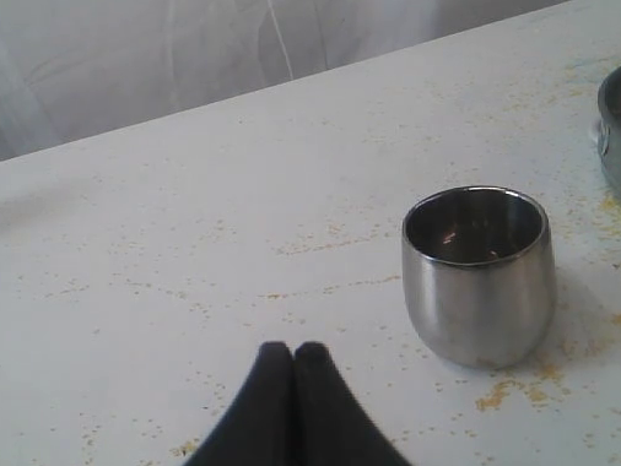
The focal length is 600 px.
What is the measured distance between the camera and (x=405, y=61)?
0.688 metres

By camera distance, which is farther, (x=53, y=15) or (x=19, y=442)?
(x=53, y=15)

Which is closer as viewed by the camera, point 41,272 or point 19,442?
point 19,442

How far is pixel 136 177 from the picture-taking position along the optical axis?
0.591 metres

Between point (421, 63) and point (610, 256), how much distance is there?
372mm

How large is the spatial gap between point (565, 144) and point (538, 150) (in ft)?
0.067

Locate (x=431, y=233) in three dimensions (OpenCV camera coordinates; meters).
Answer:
(0.064, 0.000, 0.323)

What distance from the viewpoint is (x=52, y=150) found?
27.70 inches

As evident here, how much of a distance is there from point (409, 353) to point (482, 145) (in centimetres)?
23.0

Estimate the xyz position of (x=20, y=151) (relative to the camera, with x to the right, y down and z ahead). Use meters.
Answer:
(-0.390, -0.110, 0.800)

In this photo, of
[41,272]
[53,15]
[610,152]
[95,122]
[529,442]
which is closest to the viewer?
[529,442]

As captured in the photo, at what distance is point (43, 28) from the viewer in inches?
28.44

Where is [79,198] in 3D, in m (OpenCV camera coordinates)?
(-0.225, -0.034, 0.579)

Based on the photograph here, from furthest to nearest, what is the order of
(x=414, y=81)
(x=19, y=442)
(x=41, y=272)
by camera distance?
1. (x=414, y=81)
2. (x=41, y=272)
3. (x=19, y=442)

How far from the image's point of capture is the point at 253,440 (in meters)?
0.081

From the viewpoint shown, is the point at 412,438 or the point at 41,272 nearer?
the point at 412,438

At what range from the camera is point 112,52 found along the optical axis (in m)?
0.748

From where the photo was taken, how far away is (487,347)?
29.9 centimetres

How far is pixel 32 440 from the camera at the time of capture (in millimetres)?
343

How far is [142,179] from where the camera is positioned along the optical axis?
58.2 centimetres

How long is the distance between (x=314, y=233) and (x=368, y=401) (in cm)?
15.7

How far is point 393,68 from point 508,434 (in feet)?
1.590

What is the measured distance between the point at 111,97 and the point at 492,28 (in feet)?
1.571
